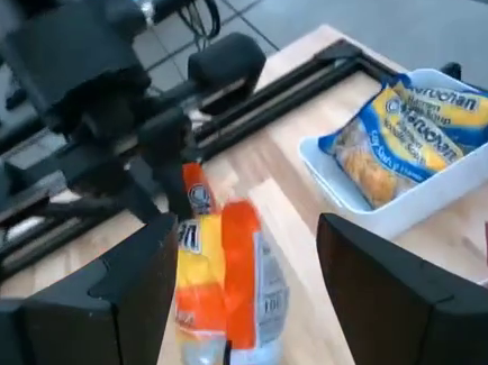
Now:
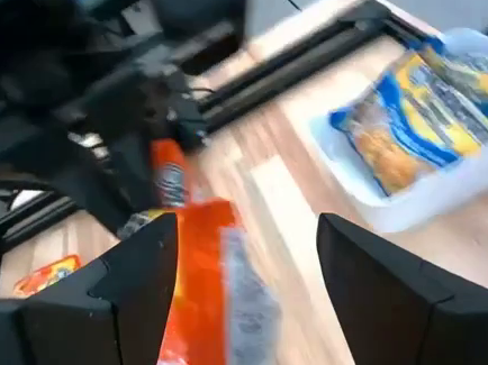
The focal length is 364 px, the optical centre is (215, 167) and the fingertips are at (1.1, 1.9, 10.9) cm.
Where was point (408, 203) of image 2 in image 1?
[391, 212]
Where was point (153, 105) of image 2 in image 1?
[188, 137]
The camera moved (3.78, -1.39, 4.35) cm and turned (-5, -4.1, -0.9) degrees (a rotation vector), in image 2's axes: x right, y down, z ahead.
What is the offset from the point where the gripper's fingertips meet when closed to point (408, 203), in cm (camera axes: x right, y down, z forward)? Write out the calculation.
Match in image 1: (391, 212)
Lens distortion: small
Without the rotation = (391, 212) rotated by (5, 4.1, 0.9) degrees = (422, 184)
Disparity in y = 184 - 203 = -19 px
Pixels from centre = 184 - 167 = 17 px
Depth = (focal length * move down - pixels from centre * move ahead) / disparity = (364 * (-1.39) - 17 * 4.35) / (-19) = (-505.96 - 73.95) / (-19) = -579.91 / (-19) = 30.5 cm
Right of the camera ≈ 16.3 cm
Down from the camera ≈ 3.1 cm
From the fingertips = (right, down, depth) - fingertips = (16.3, 3.1, 30.5) - (1.1, 1.9, 10.9) = (15.2, 1.2, 19.6) cm
Between the fingers? no
